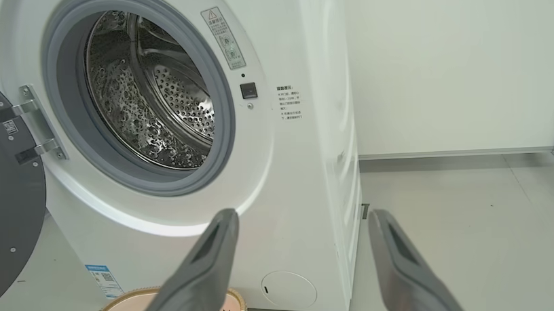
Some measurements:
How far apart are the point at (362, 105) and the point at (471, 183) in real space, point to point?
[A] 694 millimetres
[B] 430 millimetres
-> [B]
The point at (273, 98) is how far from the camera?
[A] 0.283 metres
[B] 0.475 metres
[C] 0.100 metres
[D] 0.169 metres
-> [B]
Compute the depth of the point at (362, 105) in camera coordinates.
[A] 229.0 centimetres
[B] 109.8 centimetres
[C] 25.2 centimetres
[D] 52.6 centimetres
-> [B]
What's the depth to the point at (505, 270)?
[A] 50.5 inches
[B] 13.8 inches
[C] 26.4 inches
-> [C]
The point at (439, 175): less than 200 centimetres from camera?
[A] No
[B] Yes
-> [B]
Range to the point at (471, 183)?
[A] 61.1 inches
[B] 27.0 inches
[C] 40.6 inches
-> [C]
